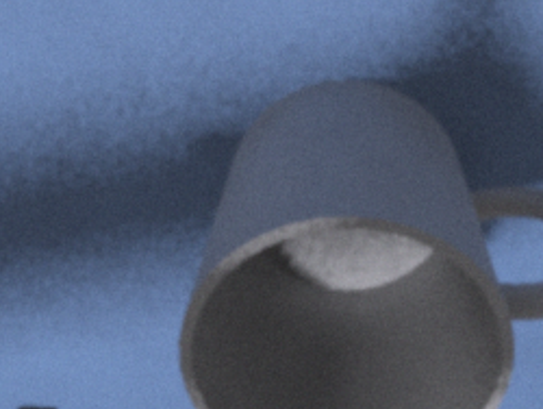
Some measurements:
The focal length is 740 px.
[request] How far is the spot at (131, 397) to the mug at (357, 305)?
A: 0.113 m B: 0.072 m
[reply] A
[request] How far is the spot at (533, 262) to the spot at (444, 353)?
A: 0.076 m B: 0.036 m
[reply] A
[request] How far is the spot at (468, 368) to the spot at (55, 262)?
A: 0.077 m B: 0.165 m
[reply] B
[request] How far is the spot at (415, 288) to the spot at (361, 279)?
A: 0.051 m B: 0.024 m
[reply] B
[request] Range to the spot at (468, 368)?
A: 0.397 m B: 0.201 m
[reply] B
